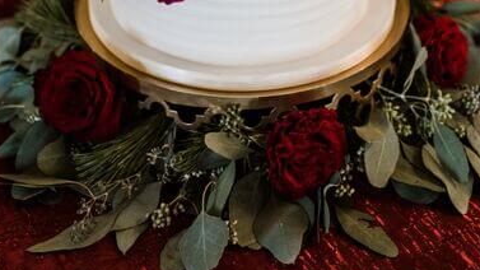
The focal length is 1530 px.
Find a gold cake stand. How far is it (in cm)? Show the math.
Position in the image: (254, 97)
Edge pixels: (98, 56), (388, 61)
Apparent size = √((388 − 98)² + (61 − 56)²) = 290 px
True size ≈ 28.3 cm
Distance = focal length × true size / apparent size = 1530 × 28.3 / 290 = 149.3 cm
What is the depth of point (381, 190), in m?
1.479
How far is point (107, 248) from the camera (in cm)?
140.6
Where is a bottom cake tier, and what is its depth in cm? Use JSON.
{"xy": [260, 17], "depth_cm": 148.0}
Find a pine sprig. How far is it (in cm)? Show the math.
Position in the image: (121, 153)
Edge pixels: (79, 178), (169, 122)
Apparent size = √((169 − 79)² + (178 − 122)²) = 106 px
True size ≈ 10.2 cm
Distance = focal length × true size / apparent size = 1530 × 10.2 / 106 = 147.2 cm
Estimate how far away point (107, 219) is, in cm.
141.9
